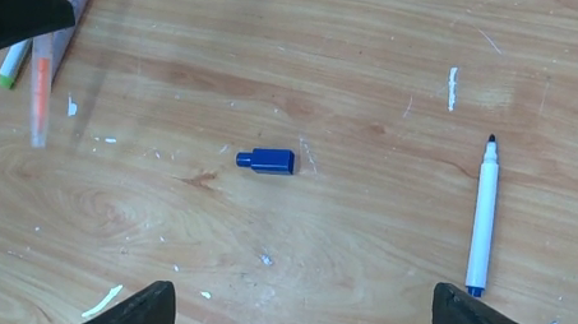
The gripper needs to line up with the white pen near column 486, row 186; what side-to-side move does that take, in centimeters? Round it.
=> 10 to the right
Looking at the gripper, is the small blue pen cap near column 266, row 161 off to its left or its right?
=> left
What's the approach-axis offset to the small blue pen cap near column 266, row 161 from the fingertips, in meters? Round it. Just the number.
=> 0.13
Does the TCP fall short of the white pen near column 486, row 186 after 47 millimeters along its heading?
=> yes
